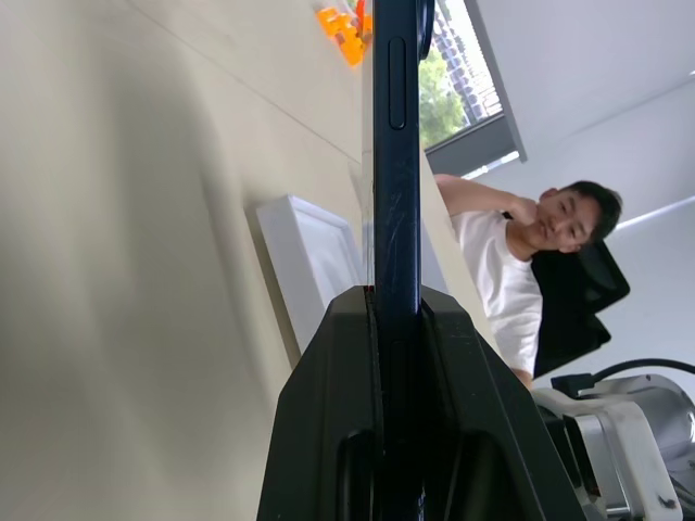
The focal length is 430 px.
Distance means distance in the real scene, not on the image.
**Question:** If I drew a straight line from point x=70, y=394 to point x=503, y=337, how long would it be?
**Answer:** I'd say 104.3 centimeters.

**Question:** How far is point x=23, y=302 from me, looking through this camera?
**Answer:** 11.9 centimeters.

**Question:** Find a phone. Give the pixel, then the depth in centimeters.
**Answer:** x=396, y=163, 8.1 centimeters

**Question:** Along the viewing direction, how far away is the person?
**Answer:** 107.3 centimeters.

